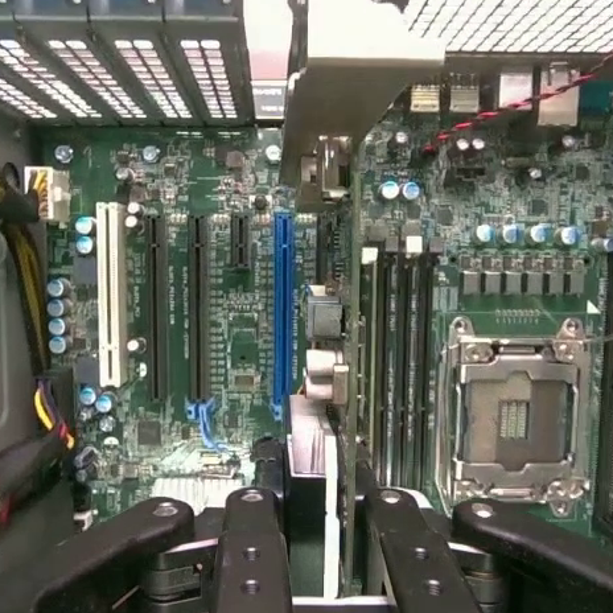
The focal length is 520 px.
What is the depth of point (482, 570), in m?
0.096
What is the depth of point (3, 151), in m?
0.225
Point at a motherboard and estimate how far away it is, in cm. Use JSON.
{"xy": [241, 340], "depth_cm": 25.6}
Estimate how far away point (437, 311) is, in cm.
25.6
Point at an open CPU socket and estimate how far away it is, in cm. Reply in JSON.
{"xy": [515, 412], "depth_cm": 25.8}
